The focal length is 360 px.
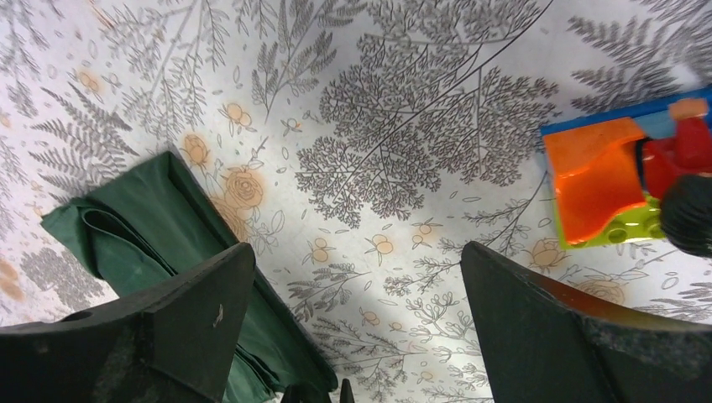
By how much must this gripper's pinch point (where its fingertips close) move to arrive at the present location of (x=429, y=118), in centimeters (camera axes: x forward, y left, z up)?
(3.0, -3.5, 6.1)

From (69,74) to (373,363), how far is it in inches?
11.72

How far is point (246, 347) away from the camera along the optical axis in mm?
319

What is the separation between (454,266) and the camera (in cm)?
22.0

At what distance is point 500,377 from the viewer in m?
0.111

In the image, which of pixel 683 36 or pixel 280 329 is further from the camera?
pixel 280 329

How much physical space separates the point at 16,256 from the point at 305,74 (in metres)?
0.406

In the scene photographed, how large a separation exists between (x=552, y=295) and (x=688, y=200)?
0.056 metres

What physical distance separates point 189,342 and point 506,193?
0.158m

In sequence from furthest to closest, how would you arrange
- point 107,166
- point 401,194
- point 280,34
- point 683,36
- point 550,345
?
point 107,166 → point 401,194 → point 280,34 → point 683,36 → point 550,345

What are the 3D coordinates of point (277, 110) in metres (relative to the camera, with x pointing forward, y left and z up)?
(0.202, 0.046, 0.053)

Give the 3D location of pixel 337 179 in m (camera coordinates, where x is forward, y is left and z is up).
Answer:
(0.213, 0.013, 0.016)

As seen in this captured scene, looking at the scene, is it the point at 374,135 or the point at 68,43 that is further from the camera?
the point at 68,43

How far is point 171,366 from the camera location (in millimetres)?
85

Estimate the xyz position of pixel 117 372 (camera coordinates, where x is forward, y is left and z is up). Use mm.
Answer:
(66, 45, -31)

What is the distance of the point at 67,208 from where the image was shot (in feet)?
0.891

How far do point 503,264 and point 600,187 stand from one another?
5.6 cm

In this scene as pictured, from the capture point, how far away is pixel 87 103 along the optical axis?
24.2 cm

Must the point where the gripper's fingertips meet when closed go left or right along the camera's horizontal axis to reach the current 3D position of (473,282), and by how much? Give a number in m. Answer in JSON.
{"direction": "right", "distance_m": 0.043}

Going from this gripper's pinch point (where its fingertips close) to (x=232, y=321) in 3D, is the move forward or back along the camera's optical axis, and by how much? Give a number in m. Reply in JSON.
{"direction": "back", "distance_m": 0.025}

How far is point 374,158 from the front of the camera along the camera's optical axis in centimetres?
19.9

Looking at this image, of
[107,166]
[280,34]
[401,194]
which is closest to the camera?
[280,34]

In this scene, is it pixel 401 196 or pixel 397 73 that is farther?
pixel 401 196

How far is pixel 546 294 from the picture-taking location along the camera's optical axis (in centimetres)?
8.9

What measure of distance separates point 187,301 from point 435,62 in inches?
5.52

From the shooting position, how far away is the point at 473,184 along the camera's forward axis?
0.190 metres

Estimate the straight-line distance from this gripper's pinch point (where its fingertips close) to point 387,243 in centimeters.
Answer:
7.9
